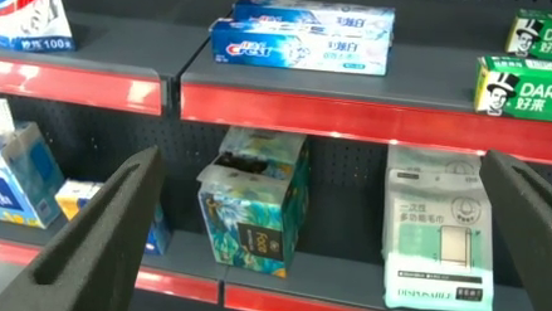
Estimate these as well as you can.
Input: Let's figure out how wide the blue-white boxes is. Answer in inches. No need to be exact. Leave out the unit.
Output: 2
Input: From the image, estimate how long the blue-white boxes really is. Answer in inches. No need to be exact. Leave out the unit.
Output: 8
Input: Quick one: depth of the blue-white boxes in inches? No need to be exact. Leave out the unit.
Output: 18
